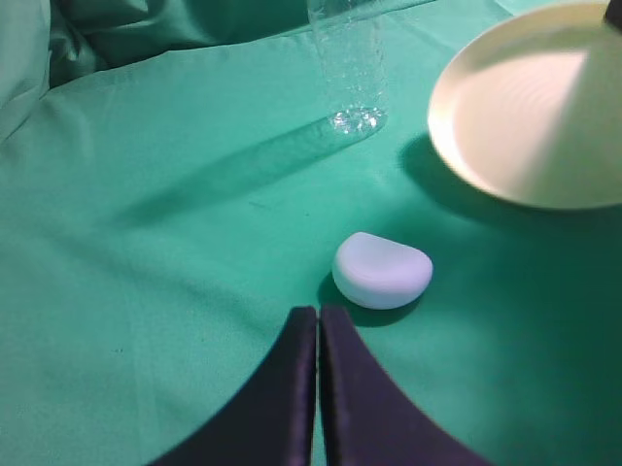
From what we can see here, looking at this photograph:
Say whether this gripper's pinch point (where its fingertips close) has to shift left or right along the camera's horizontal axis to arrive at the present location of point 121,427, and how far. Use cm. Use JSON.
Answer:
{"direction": "left", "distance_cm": 11.0}

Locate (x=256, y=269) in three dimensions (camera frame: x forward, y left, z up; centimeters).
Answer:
(33.6, 3.9, -3.7)

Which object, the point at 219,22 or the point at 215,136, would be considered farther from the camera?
the point at 219,22

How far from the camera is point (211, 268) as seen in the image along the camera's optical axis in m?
0.347

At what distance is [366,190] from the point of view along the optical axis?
14.46 inches

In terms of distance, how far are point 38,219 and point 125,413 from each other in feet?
0.786

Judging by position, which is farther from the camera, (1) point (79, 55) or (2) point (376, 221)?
(1) point (79, 55)

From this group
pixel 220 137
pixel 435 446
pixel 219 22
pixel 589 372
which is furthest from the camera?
pixel 219 22

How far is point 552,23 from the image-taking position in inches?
14.17

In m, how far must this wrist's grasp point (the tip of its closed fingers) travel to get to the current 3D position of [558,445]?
0.161

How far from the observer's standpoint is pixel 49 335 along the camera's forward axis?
341 mm

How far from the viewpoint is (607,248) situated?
0.282 metres

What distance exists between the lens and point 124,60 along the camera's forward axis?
64.5cm

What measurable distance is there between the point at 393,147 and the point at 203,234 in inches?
6.70

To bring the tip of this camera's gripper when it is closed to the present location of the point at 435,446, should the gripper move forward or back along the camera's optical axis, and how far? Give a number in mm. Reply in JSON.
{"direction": "back", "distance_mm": 57}

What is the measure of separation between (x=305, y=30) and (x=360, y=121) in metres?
0.227

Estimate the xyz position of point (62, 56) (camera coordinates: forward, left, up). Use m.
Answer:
(0.616, 0.317, 0.205)

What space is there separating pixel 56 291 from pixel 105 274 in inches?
1.52

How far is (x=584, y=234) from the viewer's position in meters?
0.293

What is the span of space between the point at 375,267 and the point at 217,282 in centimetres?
12.0

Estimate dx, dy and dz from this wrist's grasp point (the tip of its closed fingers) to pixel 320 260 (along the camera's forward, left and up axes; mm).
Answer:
(208, -4, 2)

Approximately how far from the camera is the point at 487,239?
0.308 m

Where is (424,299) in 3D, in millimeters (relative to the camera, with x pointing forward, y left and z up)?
(287, -68, -49)

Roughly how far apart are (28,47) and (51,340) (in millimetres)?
387

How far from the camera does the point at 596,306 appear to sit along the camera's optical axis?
0.848 feet

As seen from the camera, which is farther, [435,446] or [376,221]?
[376,221]

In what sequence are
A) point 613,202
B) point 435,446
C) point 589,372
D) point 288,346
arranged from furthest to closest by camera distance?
point 613,202
point 589,372
point 288,346
point 435,446
